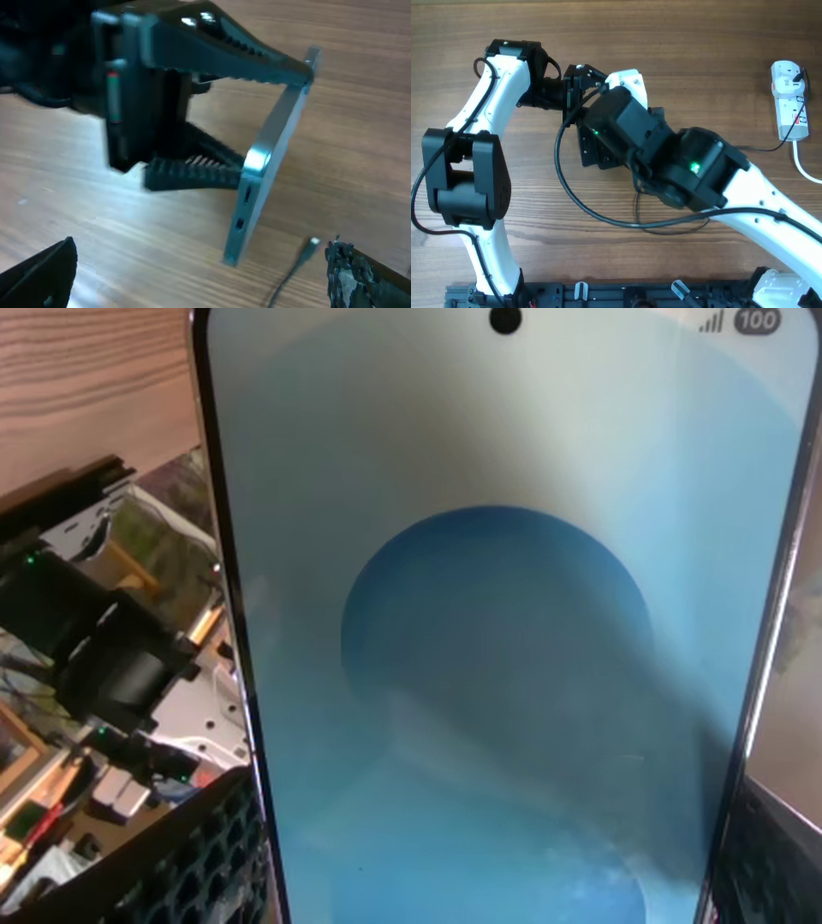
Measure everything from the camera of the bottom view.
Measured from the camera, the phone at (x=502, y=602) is 8 centimetres away.
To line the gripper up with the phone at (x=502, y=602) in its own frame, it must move 4 centimetres up.
